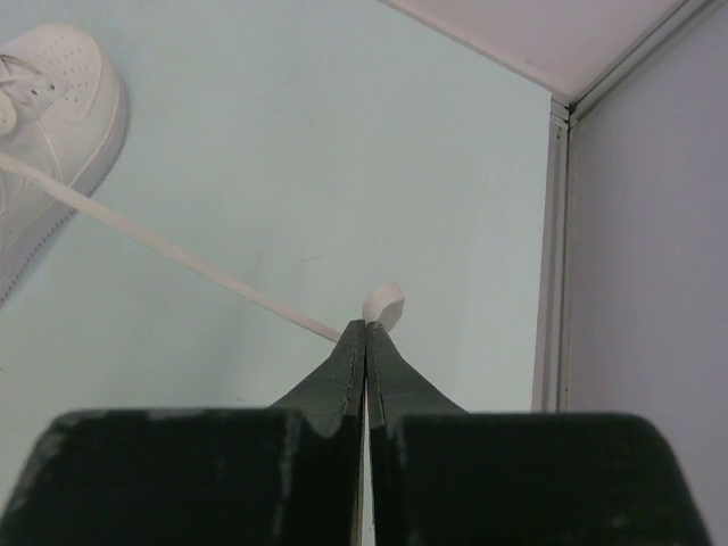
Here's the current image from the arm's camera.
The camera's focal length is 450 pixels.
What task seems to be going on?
Lacing or tying a shoe
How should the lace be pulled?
Gently, keeping a firm grip
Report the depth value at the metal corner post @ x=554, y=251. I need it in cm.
Approximately 54.6 centimeters.
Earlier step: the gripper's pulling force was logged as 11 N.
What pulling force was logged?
The logged pulling force was 11 N.
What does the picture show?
A dark gripper holds the end of a pale lace that stretches to a white shoe on a light surface, with pale panels and a metal corner frame at the right.
